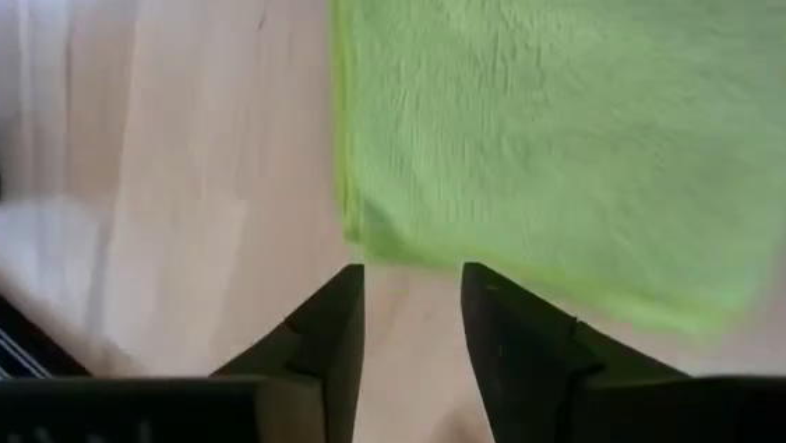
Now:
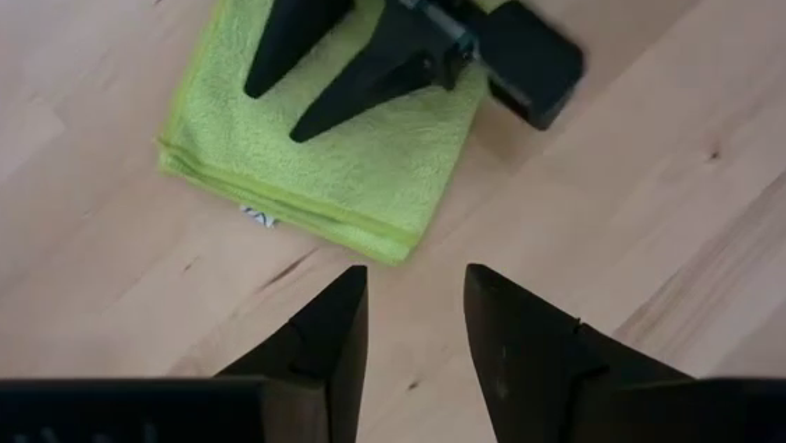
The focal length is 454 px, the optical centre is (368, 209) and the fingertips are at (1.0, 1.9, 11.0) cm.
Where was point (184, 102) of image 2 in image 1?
[353, 173]
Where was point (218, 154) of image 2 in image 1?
[418, 225]
